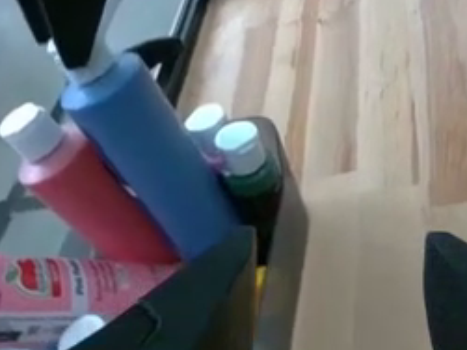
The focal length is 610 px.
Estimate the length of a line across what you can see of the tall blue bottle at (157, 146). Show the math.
Real size ≈ 4.4 cm
Opposite edges: (120, 176), (182, 128)
Size in the image = √((182 − 120)² + (176 − 128)²) = 78 px
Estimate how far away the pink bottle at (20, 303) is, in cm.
30.9
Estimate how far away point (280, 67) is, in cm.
57.5
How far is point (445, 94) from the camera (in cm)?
47.3
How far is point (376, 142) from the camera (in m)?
0.464
